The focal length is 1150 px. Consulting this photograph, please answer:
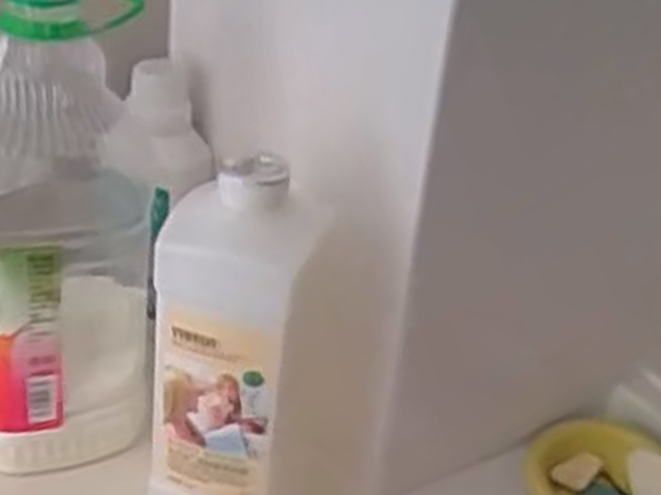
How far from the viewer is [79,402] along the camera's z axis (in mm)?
692

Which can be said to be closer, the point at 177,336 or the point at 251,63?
the point at 177,336

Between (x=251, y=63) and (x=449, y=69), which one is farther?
(x=251, y=63)

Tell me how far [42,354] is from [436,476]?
263 millimetres

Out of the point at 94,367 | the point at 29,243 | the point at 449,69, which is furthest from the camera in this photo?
the point at 94,367

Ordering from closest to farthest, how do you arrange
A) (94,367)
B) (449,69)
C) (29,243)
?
(449,69)
(29,243)
(94,367)

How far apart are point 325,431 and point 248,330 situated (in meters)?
0.107

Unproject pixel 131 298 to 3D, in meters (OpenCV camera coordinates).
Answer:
(-0.122, 0.031, 0.701)

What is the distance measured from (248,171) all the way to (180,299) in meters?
0.074

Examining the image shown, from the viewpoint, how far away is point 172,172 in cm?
78.7

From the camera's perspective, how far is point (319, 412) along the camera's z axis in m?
0.642

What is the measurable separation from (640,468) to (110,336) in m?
0.348

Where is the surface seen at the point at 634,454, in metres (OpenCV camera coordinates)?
(0.197, 0.134, 0.750)

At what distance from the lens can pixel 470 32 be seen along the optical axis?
1.780 ft

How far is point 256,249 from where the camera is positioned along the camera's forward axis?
1.854ft

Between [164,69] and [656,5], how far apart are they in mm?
310

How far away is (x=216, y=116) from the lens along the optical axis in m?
0.752

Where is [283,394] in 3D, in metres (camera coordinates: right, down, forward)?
(-0.025, 0.078, 0.608)

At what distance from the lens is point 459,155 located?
603 mm

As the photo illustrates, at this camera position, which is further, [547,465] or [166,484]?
[547,465]

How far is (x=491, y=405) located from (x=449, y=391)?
0.116 ft

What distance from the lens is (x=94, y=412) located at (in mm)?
693

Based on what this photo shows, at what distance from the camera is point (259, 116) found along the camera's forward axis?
2.452 ft
